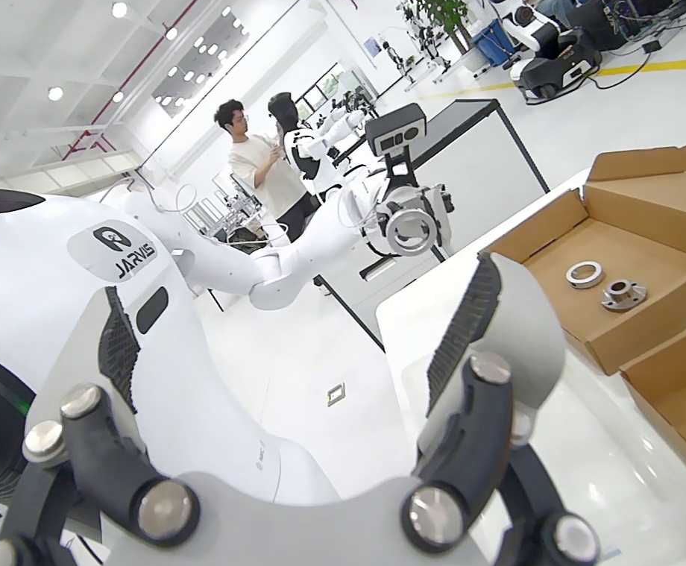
- Which is farther from the spot the photo was taken from, pixel column 658, row 441 or the flanged hub @ column 622, row 294? Answer in JSON.
- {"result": "flanged hub @ column 622, row 294"}
- Checking: how far is pixel column 140, row 377 from the flanged hub @ column 622, row 294 in inches? Answer in JSON.
- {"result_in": 23.9}
- So how far away from us is pixel column 299, row 69 in this picture in inches? Answer in JSON.
- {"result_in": 211.4}
